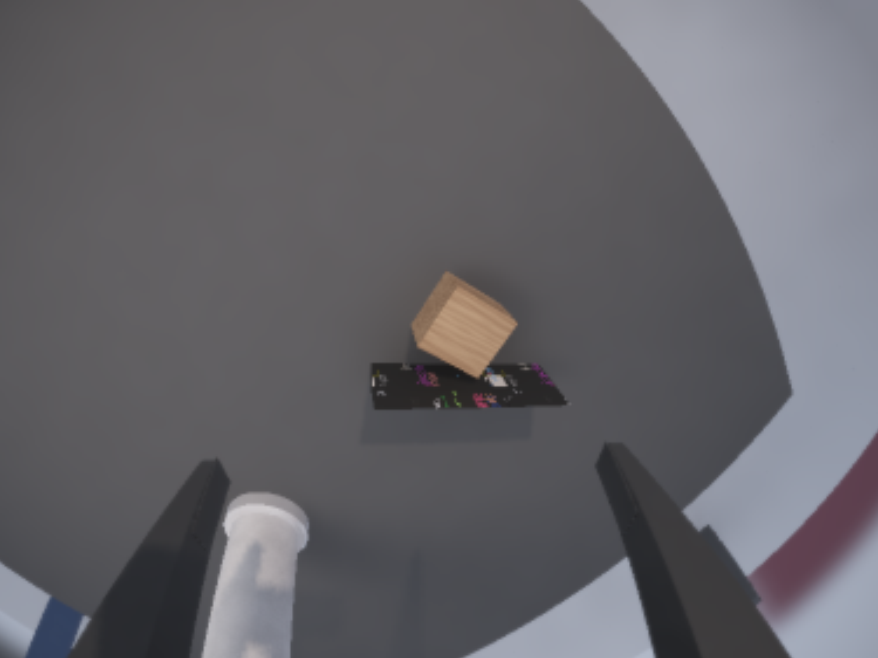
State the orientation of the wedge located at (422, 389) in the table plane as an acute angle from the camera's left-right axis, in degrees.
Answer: 5
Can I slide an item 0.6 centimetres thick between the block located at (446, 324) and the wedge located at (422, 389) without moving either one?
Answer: Yes
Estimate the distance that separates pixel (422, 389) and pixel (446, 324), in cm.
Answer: 5.2
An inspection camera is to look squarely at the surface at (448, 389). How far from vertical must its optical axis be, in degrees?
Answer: 90
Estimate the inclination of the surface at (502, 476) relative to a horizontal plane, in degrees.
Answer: 0
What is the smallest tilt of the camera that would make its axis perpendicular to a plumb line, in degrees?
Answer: 65
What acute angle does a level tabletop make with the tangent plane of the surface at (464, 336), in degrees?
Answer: 0
